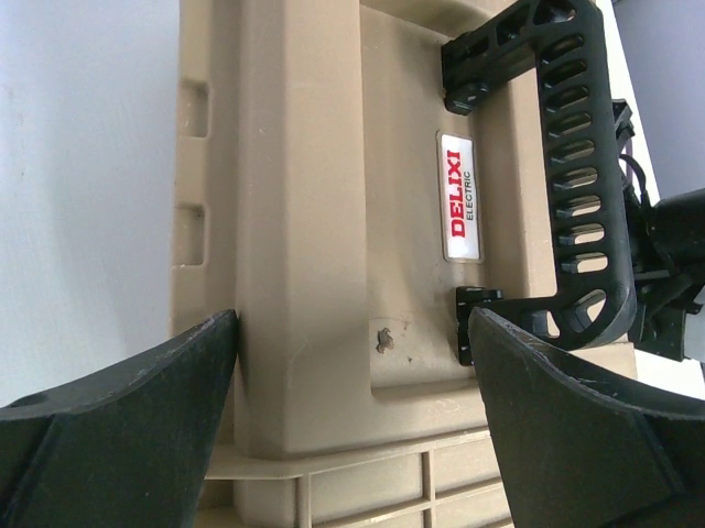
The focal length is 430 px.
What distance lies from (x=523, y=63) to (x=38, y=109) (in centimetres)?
30.6

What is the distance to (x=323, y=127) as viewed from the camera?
144 millimetres

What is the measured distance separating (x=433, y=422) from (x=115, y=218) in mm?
262

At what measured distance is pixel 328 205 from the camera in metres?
0.142

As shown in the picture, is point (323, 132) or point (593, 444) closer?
point (593, 444)

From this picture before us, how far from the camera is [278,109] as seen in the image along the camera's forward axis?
14.0cm

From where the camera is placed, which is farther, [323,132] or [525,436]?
[323,132]

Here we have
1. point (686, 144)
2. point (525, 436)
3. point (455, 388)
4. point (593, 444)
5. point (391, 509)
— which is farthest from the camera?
point (686, 144)

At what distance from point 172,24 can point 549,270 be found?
0.338 metres

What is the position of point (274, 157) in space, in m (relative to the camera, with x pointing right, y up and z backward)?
(-0.025, 0.037, -0.138)

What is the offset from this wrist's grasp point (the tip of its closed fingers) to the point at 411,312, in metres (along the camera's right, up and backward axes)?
(0.027, 0.001, -0.036)

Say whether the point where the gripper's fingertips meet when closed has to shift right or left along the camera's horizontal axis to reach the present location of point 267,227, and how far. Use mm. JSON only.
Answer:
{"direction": "left", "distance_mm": 25}

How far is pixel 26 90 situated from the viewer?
0.287 meters

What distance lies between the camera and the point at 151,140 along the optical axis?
319mm

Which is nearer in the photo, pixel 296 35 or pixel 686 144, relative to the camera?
pixel 296 35

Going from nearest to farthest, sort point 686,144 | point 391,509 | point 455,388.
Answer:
point 391,509, point 455,388, point 686,144

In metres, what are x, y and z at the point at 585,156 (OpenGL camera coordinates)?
(0.082, 0.042, -0.151)

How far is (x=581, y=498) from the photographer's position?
0.077m

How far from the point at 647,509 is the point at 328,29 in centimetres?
15.9

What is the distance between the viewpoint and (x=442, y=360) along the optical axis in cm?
19.0

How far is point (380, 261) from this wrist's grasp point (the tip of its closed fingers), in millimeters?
42

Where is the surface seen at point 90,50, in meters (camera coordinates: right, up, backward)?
(-0.191, 0.163, -0.308)

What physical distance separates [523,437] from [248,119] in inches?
4.96

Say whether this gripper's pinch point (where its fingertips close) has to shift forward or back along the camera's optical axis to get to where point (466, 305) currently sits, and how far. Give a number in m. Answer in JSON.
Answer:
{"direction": "forward", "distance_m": 0.044}

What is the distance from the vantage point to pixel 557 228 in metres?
0.158

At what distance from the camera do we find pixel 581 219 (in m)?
0.151
